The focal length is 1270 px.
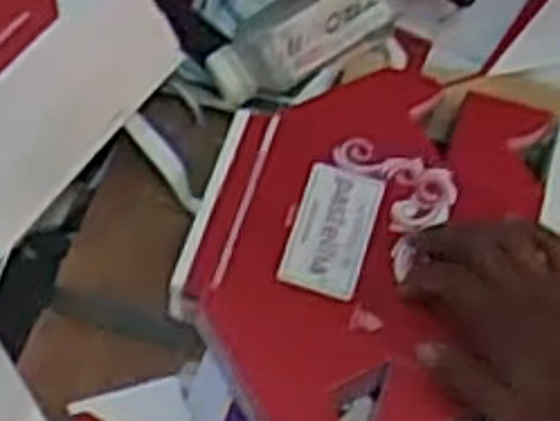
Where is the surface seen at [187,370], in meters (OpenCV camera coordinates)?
(-0.057, 0.098, 0.784)

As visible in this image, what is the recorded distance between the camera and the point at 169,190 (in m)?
0.846

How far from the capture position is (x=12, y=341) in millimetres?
797

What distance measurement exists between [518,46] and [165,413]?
0.357 m

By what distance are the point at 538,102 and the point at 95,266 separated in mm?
321

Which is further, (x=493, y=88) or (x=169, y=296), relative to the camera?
(x=493, y=88)

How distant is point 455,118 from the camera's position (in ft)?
2.844

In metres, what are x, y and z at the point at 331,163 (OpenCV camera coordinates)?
(0.033, -0.031, 0.823)

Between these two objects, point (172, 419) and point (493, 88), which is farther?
point (493, 88)

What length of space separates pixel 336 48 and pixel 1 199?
0.824 ft

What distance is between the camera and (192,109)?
88.1cm

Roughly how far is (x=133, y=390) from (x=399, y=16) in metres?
0.319

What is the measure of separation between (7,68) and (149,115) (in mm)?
113

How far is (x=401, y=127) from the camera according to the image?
85.2cm

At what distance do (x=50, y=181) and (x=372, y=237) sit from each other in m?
0.218

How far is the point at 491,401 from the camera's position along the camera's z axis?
764mm

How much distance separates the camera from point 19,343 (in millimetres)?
794

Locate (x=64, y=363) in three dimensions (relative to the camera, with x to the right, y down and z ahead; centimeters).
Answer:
(-13.4, 9.5, 78.3)

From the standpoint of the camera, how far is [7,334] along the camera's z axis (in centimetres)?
80.2

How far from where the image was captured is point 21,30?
2.652 feet
